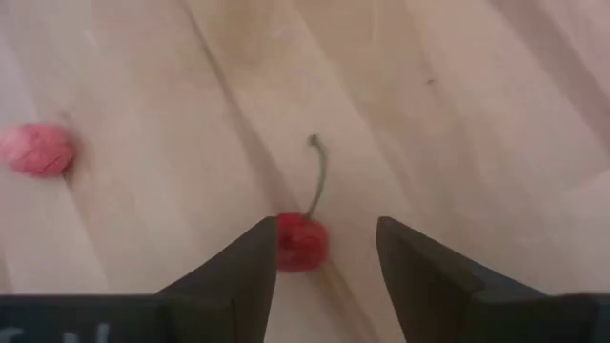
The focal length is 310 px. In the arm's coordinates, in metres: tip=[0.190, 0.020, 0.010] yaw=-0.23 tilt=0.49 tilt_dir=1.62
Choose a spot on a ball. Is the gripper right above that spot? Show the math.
Ball: at (36, 147)
Where the gripper would land: (335, 222)
Offset right in the picture ≈ -0.136 m
Offset up in the picture ≈ 0.034 m
Picture right, in the arm's axes = (cos(yaw), sin(yaw)) = (cos(-0.23), sin(-0.23)) = (0.974, -0.228)
Picture up, in the arm's axes = (-sin(yaw), cos(yaw)) = (0.228, 0.974)
Move = offset right × picture right + offset up × picture up = -0.136 × (0.974, -0.228) + 0.034 × (0.228, 0.974) = (-0.125, 0.064) m
New position = tip + move = (0.190, 0.020) + (-0.125, 0.064) = (0.065, 0.084) m
Distance to move = √((-0.125)² + 0.064²) = 0.140 m
Lined up (within 0.02 m)? 0.140 ≥ 0.02, so no
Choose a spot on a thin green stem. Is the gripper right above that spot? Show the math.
Thin green stem: at (315, 139)
Where the gripper would land: (335, 222)
Offset right in the picture ≈ -0.008 m
Offset up in the picture ≈ 0.036 m
Picture right, in the arm's axes = (cos(yaw), sin(yaw)) = (cos(-0.23), sin(-0.23)) = (0.974, -0.228)
Picture up, in the arm's axes = (-sin(yaw), cos(yaw)) = (0.228, 0.974)
Move = offset right × picture right + offset up × picture up = -0.008 × (0.974, -0.228) + 0.036 × (0.228, 0.974) = (0.000, 0.037) m
New position = tip + move = (0.190, 0.020) + (0.000, 0.037) = (0.190, 0.057) m
Distance to move = √(0.000² + 0.037²) = 0.037 m
Lined up (within 0.02 m)? 0.037 ≥ 0.02, so no
